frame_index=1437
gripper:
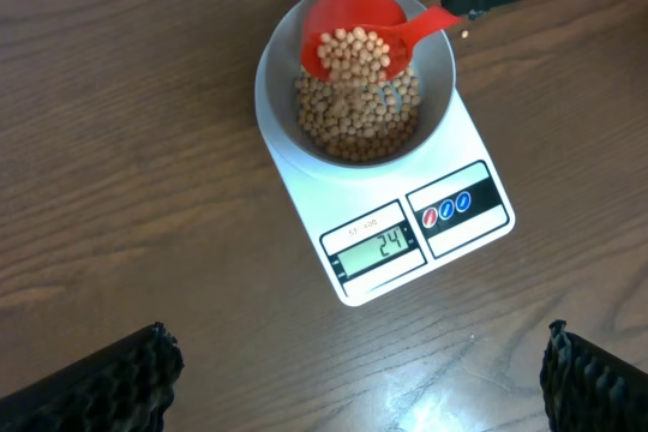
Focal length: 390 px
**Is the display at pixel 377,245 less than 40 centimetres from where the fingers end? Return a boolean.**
True

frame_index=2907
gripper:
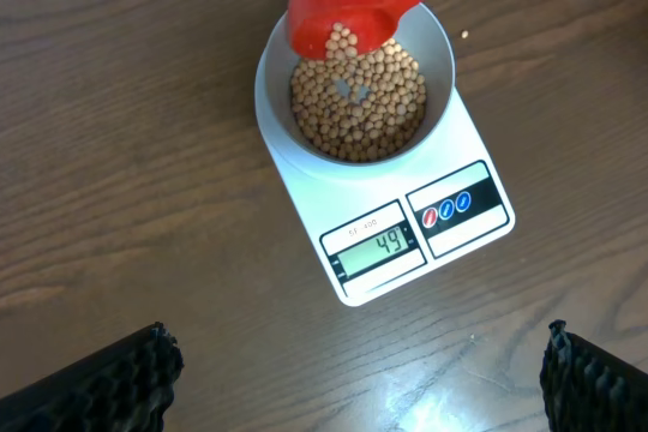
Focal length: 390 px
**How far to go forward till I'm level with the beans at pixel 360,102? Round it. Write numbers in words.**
Twenty-one centimetres.

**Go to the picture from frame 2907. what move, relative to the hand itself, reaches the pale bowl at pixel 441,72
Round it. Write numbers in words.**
Five centimetres right, then four centimetres up, then twenty centimetres forward.

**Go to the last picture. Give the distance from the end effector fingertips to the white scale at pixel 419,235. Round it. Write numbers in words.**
Twenty-one centimetres.

